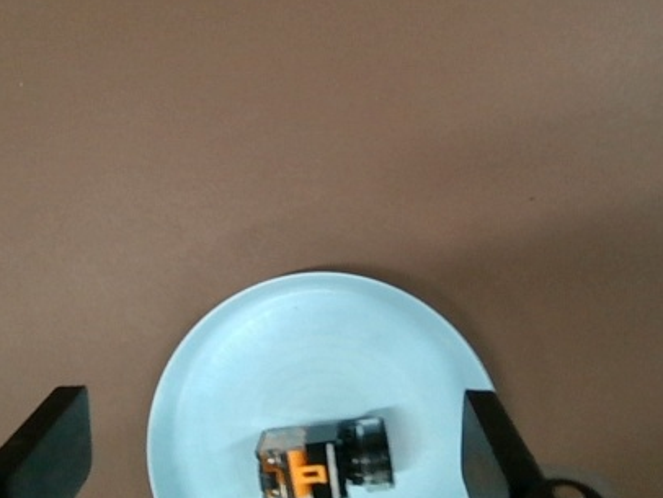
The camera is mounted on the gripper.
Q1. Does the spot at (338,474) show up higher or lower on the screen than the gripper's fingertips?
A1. lower

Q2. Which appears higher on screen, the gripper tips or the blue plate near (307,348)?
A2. the blue plate near (307,348)

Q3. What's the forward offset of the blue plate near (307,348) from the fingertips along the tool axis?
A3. 17 cm

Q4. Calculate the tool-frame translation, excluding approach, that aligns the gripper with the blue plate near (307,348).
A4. right by 1 cm, down by 4 cm

